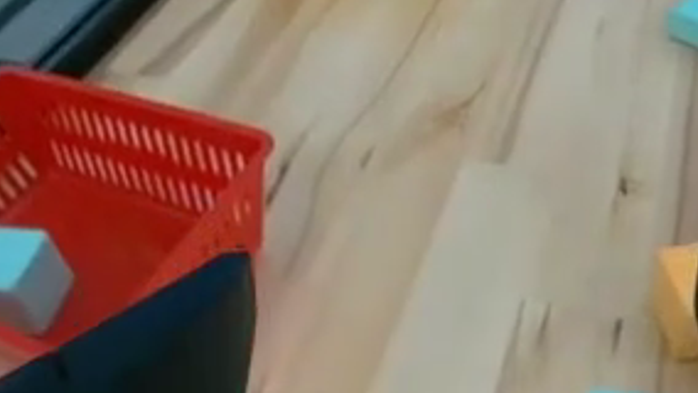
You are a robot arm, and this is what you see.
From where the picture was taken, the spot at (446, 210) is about 35 cm away.
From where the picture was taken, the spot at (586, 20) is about 43 cm away.
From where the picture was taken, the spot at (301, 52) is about 45 cm away.
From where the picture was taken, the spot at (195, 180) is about 35 cm away.
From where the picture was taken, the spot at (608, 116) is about 38 cm away.
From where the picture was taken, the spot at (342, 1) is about 48 cm away.
